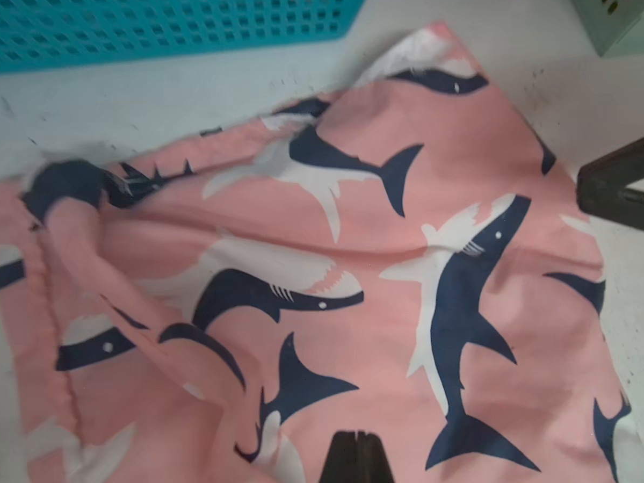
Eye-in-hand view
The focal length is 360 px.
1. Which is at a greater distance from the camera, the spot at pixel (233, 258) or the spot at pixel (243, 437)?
the spot at pixel (233, 258)
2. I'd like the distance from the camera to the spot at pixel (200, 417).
203 mm
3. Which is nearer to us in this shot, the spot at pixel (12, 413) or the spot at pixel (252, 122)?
the spot at pixel (12, 413)
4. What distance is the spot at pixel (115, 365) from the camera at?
209 mm
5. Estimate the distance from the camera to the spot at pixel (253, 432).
200 mm
